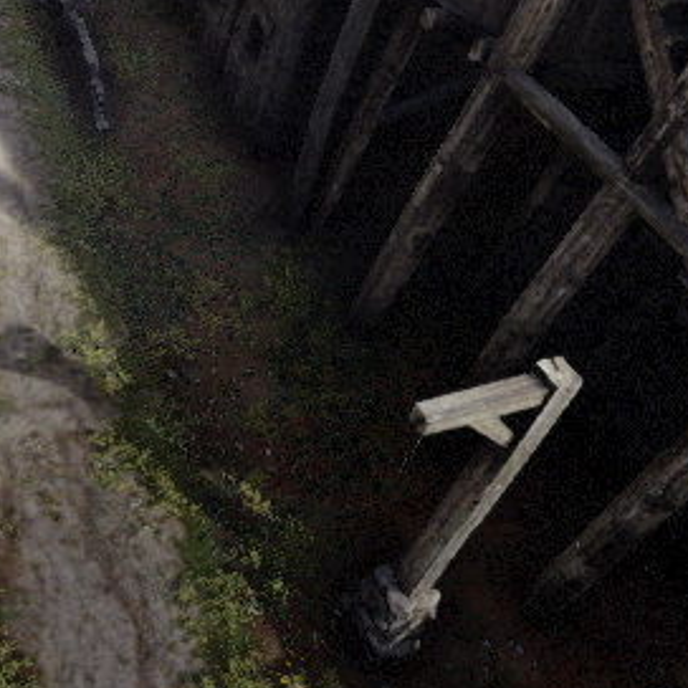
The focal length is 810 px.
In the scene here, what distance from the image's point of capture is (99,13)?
17538mm

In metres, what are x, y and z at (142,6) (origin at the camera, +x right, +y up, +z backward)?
(-4.84, 8.26, -18.36)

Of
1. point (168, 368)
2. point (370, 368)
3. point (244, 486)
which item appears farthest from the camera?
point (370, 368)

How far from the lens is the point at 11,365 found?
11.0 m

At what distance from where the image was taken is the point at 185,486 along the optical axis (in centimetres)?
1095

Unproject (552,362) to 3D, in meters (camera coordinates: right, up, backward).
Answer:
(1.67, -0.09, -7.54)

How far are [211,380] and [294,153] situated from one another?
610 centimetres

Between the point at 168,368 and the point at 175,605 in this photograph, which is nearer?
the point at 175,605

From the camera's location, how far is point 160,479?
423 inches

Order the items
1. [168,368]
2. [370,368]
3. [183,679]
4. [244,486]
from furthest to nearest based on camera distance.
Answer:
[370,368] → [168,368] → [244,486] → [183,679]

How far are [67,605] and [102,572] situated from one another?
56 cm

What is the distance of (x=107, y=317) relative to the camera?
39.9 ft

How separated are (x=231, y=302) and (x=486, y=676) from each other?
20.3 ft

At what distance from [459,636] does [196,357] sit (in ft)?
16.3

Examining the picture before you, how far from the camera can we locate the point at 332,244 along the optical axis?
49.6ft

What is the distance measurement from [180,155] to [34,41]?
180 inches

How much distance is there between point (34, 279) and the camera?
39.5 ft

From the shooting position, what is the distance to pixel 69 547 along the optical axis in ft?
32.0

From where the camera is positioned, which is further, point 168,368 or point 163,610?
point 168,368

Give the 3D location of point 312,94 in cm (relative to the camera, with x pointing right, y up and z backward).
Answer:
(-64, 496, -1579)

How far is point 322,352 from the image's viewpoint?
13244 millimetres

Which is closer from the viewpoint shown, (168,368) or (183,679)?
(183,679)

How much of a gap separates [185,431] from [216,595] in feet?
7.56
